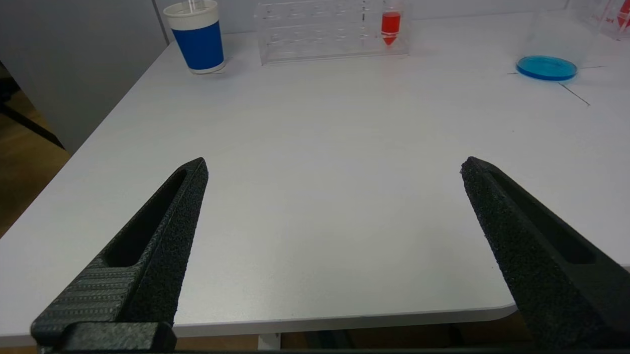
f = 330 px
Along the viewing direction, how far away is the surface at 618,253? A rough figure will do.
24 cm
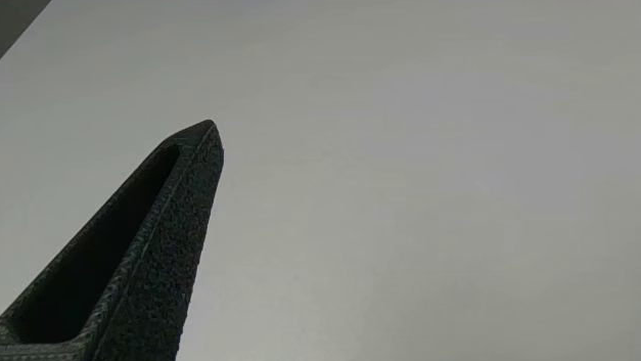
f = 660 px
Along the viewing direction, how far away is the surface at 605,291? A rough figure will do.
24 cm
